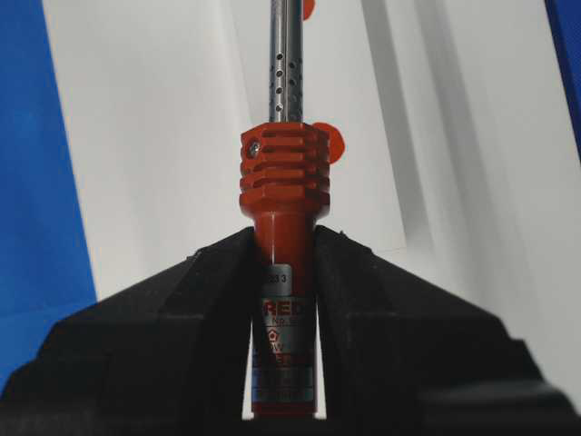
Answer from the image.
distance camera to the spot at x=228, y=106: 269 millimeters
less depth (the spot at x=358, y=206 vs the soldering iron at x=283, y=182): the soldering iron at x=283, y=182
nearer item, the spot at x=388, y=415 vs the spot at x=157, y=124: the spot at x=388, y=415
camera-nearest of the spot at x=278, y=330 and the spot at x=474, y=247: the spot at x=278, y=330
